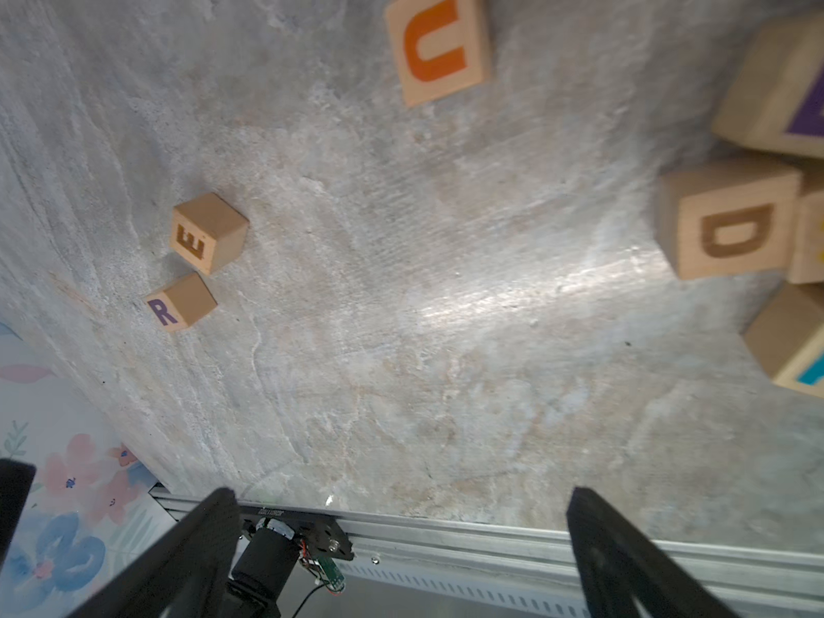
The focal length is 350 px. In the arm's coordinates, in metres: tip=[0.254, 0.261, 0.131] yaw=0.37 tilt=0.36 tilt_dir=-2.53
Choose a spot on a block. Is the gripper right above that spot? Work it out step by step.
Block: at (810, 65)
Going straight down, the gripper lands at: (487, 294)
Offset right in the image ≈ 0.079 m
Offset up in the image ≈ 0.097 m
Image right, in the arm's axes = (cos(yaw), sin(yaw)) = (cos(0.37), sin(0.37)) = (0.932, 0.362)
Image up, in the arm's axes = (-sin(yaw), cos(yaw)) = (-0.362, 0.932)
Move = offset right × image right + offset up × image up = 0.079 × (0.932, 0.362) + 0.097 × (-0.362, 0.932) = (0.039, 0.119) m
Goal = tip + move = (0.254, 0.261) + (0.039, 0.119) = (0.293, 0.380) m
Distance to move = √(0.039² + 0.119²) = 0.125 m
Lined up (within 0.02 m)? 0.125 ≥ 0.02, so no
